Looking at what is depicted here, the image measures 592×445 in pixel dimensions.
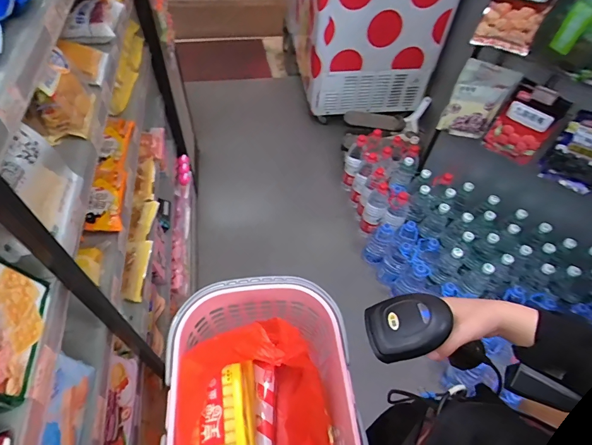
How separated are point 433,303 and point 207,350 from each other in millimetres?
399

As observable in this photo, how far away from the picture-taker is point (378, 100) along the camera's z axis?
1.889 meters

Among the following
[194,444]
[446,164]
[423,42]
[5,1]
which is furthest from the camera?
[423,42]

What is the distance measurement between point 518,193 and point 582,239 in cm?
25.3

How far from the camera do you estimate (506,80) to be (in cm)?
109.4

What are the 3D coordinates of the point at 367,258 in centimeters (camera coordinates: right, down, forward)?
(29.6, 15.0, 148.5)

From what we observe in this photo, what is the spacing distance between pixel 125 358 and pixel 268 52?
2.438 m

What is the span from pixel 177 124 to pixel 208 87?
73.4 cm

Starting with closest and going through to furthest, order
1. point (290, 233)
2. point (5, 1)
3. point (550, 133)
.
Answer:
point (5, 1) → point (550, 133) → point (290, 233)

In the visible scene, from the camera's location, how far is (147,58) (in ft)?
3.476

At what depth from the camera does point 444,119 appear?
1.237 metres

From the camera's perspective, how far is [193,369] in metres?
0.601

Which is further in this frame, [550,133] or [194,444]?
[550,133]

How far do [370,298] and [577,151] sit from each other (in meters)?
1.260

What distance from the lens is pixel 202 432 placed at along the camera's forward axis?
0.546 metres

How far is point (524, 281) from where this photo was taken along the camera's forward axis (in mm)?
1244

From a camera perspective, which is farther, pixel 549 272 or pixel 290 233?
pixel 290 233

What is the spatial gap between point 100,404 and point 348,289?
1697 mm

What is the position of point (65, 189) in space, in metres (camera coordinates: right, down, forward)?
(-0.330, -0.047, 0.514)

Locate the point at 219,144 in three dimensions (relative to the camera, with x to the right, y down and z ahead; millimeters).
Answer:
(-452, -460, 2117)

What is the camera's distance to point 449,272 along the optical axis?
1.342m

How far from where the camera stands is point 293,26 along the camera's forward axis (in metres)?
2.207

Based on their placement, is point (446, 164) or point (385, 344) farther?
point (446, 164)
